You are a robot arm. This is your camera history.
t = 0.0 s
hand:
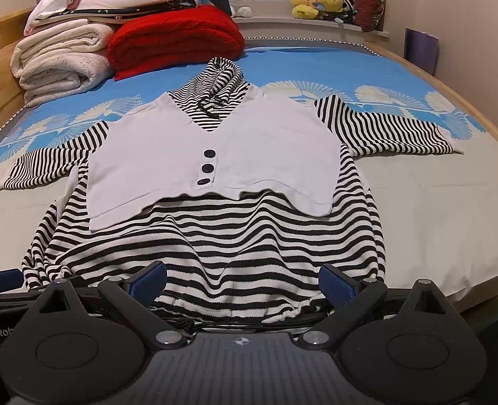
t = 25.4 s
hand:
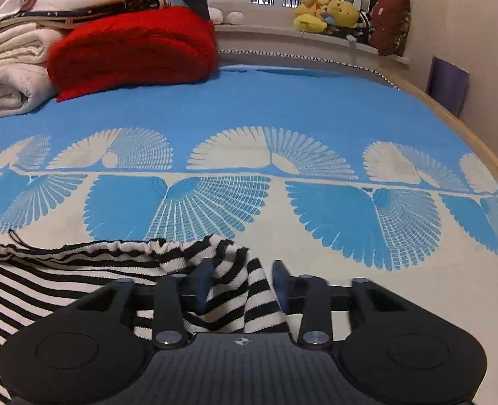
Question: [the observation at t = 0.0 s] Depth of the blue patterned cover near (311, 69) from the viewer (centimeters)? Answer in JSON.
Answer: {"answer_cm": 82.8}

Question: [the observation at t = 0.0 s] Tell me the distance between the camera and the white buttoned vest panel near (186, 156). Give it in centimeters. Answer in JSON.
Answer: {"answer_cm": 44.5}

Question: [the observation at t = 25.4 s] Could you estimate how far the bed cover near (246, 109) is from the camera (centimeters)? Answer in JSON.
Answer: {"answer_cm": 55.4}

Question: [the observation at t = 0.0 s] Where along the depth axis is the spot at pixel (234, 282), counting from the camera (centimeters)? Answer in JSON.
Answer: {"answer_cm": 25.6}

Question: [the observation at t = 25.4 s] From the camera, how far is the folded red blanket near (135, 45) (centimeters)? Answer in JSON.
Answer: {"answer_cm": 56.5}

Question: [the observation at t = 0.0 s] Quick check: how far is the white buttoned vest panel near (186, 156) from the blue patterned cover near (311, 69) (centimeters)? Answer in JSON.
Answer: {"answer_cm": 66.8}

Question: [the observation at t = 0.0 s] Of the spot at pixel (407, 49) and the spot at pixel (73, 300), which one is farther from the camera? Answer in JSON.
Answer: {"answer": "spot at pixel (407, 49)"}

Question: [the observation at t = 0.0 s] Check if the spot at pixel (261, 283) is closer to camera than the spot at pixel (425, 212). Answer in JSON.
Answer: {"answer": true}

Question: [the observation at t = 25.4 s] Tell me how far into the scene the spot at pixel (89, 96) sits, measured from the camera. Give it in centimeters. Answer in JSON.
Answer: {"answer_cm": 64.3}

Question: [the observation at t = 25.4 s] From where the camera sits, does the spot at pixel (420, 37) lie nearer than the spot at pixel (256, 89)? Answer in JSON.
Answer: {"answer": false}

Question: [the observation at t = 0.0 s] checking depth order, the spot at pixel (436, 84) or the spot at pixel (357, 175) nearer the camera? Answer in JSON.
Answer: {"answer": "spot at pixel (357, 175)"}

